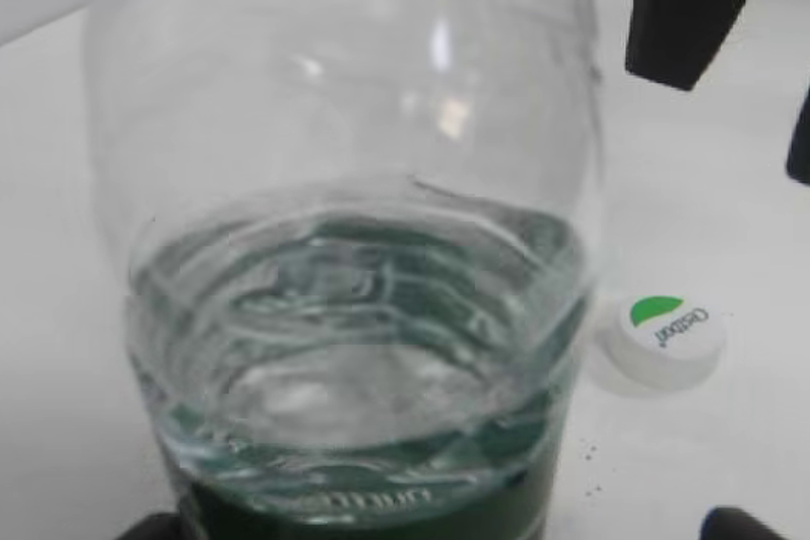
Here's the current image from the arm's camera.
In a horizontally flipped copy of this image, which side of the white cap at [666, 342] would the bottle at [349, 188] be on, right or left?
Answer: right
Which way would a fan aimed from the white cap at [666, 342] at the bottle at [349, 188] push the air, right or left as seen by the camera?
Answer: left
With a dark bar growing down from the image's top, would the bottle at [349, 188] stay uncovered longer than the white cap at [666, 342]?
Answer: no
